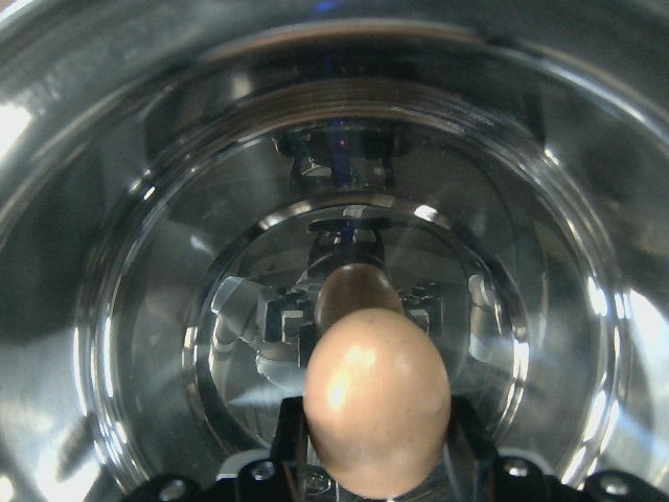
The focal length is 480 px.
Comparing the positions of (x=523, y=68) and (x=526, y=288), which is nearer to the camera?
(x=523, y=68)

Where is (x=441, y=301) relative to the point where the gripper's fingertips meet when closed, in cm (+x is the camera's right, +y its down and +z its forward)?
(2.8, -3.8, 2.9)

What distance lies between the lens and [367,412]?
0.413 feet

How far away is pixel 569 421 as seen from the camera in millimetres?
189

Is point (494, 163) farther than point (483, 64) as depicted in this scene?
Yes

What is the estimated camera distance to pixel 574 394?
187 millimetres

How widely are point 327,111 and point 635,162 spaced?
87 mm

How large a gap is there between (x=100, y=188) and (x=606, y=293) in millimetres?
169

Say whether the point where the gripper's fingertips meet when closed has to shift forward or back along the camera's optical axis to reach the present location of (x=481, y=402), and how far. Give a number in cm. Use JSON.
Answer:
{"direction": "forward", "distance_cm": 3.3}

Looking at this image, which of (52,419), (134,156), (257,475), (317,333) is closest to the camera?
(257,475)

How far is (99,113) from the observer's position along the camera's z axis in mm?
103

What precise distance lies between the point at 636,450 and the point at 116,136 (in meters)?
0.191

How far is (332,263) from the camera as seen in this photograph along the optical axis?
0.189 meters

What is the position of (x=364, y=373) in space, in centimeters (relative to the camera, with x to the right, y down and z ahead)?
(0.7, 3.3, 12.9)

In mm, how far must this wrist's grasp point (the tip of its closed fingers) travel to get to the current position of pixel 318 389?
38

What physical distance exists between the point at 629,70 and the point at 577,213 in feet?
0.233

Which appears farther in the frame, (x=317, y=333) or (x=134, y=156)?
(x=317, y=333)

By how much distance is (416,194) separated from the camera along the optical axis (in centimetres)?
17.8

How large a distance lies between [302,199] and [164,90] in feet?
0.258

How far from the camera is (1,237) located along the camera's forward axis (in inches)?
4.19

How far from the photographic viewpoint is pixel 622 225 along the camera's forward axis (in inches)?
5.97

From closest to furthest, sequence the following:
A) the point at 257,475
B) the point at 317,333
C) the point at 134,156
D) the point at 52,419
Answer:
the point at 257,475
the point at 134,156
the point at 52,419
the point at 317,333

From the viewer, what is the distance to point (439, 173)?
172 mm

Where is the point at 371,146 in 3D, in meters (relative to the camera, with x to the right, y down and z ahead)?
(0.011, -0.036, 0.167)

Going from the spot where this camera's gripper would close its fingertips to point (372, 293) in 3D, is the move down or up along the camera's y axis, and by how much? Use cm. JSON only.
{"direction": "up", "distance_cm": 4.2}

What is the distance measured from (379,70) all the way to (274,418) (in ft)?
0.463

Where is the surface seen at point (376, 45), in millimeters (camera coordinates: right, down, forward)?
(9, -48, 114)
